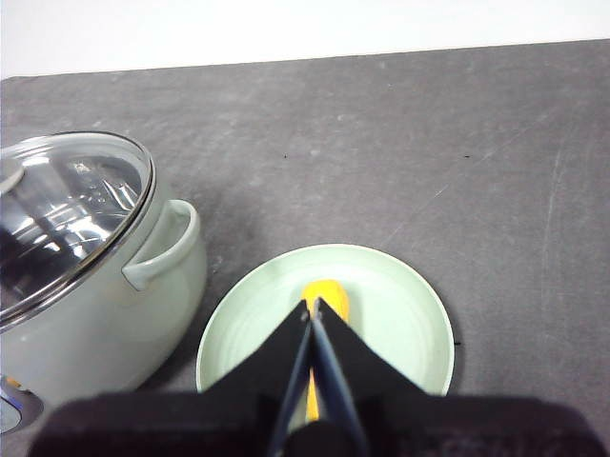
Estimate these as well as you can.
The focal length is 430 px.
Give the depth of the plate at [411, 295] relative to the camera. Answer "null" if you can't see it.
It's roughly 36.4 cm from the lens.
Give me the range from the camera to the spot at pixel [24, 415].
28.1 cm from the camera.
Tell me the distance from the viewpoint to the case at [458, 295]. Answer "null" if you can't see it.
null
